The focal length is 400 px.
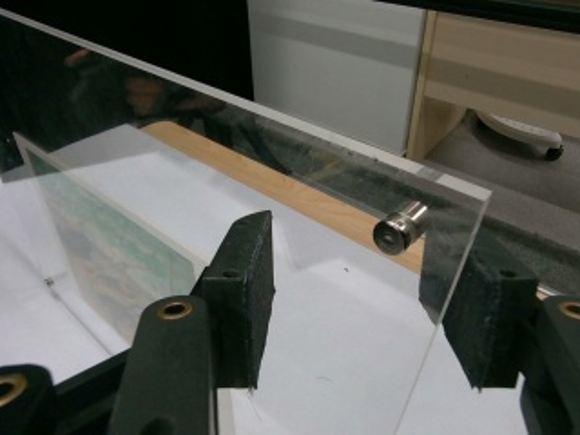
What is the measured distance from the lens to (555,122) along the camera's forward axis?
108.7 cm

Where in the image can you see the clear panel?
(205,164)

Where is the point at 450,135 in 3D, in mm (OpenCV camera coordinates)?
(714, -367, 1703)

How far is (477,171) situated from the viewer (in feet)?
4.903

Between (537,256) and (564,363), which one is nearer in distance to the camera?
(564,363)

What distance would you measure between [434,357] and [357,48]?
49.70 inches

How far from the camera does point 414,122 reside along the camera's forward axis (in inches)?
54.35

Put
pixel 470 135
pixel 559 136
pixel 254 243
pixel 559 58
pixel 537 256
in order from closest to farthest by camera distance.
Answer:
pixel 254 243 < pixel 559 58 < pixel 537 256 < pixel 559 136 < pixel 470 135

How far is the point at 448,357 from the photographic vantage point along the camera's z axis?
29.5cm

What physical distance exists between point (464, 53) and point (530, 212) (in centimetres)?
58.3

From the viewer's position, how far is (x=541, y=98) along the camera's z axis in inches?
42.61

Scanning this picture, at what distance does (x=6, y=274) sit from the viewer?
0.391 m

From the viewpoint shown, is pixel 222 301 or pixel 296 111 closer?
pixel 222 301

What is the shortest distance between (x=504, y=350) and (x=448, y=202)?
0.030 meters

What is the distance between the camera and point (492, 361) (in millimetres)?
71

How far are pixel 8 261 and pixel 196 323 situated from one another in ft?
1.411

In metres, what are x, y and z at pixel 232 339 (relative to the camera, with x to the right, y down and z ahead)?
(-0.010, 0.023, 0.074)

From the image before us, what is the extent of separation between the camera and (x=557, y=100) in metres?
1.055
